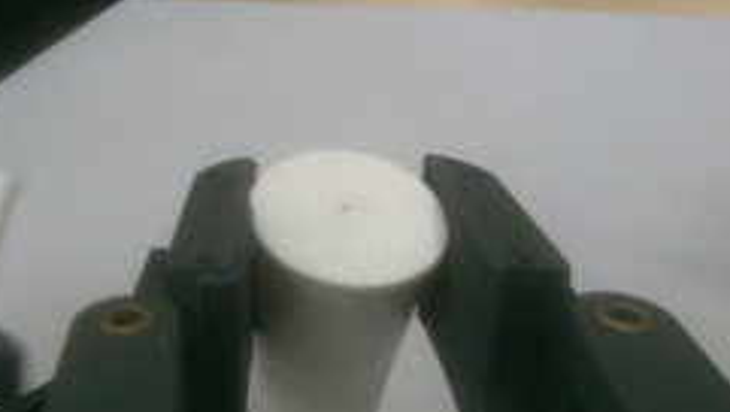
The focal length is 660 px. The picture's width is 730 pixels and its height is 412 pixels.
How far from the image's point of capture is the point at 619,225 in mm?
257

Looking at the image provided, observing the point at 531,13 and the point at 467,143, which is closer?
the point at 467,143

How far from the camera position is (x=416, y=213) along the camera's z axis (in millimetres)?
94

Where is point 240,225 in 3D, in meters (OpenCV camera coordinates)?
(-0.016, 0.002, 0.083)

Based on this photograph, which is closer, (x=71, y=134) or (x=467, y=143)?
(x=467, y=143)

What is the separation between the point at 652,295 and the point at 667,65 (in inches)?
5.63

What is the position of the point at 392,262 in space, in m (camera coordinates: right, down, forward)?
(0.003, 0.007, 0.085)

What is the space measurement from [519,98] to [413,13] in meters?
0.13

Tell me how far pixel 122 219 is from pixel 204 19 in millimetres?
237

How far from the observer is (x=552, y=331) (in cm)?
7.5

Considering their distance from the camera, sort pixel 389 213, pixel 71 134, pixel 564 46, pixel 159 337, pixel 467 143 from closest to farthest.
pixel 159 337 < pixel 389 213 < pixel 467 143 < pixel 564 46 < pixel 71 134

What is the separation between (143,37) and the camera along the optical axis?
508mm

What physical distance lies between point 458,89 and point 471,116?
27 millimetres

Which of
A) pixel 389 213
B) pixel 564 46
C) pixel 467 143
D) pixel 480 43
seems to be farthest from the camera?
pixel 480 43

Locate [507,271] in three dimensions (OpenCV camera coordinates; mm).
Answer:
(15, 7, 73)

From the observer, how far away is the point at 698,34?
1.109 feet

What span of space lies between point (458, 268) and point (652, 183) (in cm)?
21.0

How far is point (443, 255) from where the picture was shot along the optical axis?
0.09 meters

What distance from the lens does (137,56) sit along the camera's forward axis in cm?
48.3

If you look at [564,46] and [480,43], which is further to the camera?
[480,43]

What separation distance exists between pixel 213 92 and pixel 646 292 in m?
0.28

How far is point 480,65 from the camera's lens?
362mm

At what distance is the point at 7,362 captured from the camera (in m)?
0.16
